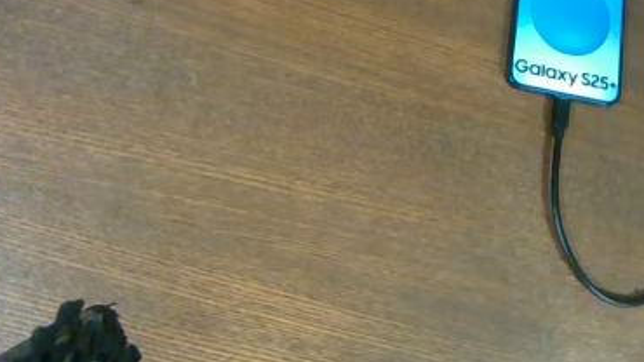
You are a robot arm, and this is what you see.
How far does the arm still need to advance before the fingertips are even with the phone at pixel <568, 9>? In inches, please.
11.6
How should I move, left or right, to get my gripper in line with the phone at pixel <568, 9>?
right
